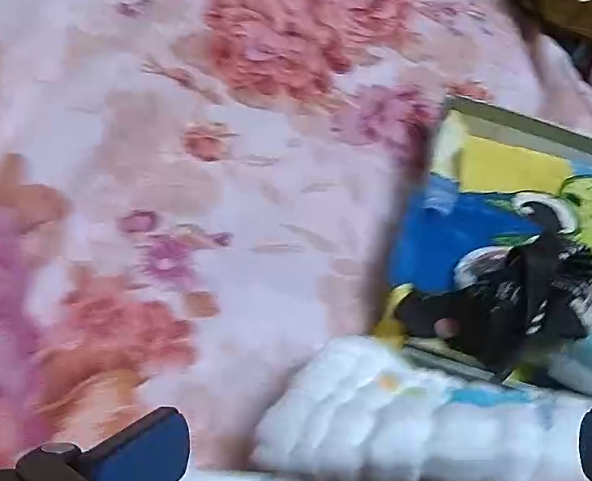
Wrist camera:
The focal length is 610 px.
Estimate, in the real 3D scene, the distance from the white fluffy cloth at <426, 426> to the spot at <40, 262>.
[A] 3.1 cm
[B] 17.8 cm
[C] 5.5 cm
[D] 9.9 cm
[B]

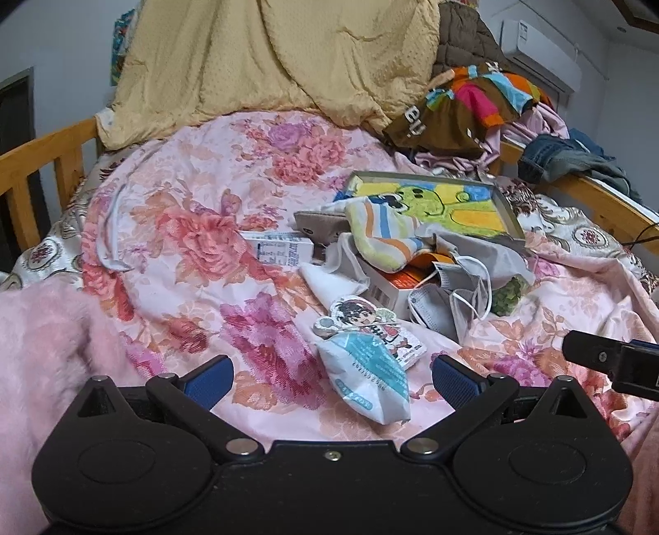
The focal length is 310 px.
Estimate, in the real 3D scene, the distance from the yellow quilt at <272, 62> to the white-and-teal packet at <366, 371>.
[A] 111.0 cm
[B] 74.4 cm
[A]

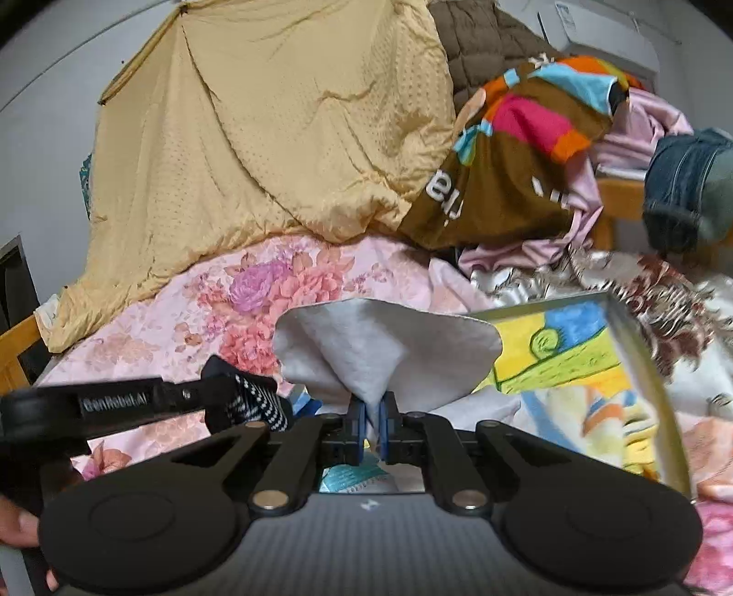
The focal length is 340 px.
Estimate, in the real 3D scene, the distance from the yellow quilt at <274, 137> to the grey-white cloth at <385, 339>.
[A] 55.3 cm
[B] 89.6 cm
[B]

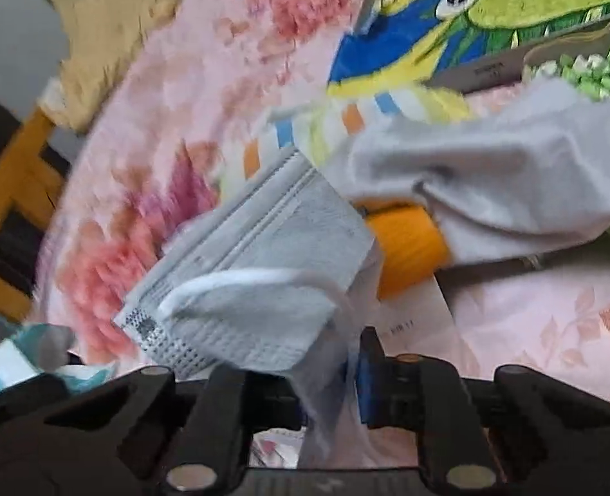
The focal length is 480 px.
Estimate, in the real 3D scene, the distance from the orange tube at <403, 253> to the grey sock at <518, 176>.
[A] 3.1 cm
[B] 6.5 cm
[B]

